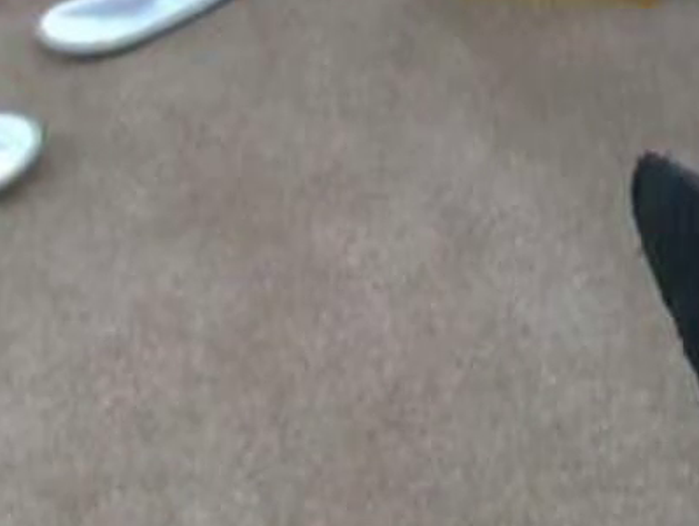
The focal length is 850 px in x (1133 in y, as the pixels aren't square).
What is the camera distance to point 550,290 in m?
0.724

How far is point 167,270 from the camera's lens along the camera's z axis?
0.722 metres

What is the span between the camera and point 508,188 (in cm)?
80.4

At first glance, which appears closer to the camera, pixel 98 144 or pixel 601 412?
pixel 601 412

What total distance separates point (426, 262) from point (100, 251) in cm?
28.7

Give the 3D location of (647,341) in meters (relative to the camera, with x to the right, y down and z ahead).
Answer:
(0.225, 0.044, 0.693)

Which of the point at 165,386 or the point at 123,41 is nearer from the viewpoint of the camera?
the point at 165,386

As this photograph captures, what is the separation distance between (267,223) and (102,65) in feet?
0.964

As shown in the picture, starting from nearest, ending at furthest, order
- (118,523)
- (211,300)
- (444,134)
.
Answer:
(118,523) → (211,300) → (444,134)

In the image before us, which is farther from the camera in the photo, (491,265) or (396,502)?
(491,265)

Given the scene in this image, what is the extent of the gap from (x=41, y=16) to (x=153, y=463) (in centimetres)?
57.2

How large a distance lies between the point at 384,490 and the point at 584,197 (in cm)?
32.0

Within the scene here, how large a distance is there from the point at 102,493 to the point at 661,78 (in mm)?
657

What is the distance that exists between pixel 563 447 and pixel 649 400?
76mm

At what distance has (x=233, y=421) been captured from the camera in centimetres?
62.9

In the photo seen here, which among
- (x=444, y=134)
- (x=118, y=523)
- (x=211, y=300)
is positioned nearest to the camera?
(x=118, y=523)

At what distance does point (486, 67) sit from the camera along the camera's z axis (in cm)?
92.8

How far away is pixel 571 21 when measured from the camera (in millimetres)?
991

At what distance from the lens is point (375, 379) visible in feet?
2.162

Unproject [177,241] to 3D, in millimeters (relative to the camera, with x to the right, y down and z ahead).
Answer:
(-157, -15, 748)

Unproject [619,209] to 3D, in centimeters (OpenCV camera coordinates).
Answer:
(23.4, -3.7, 78.8)

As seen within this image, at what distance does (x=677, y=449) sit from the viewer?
24.91 inches

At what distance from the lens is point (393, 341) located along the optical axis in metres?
0.685
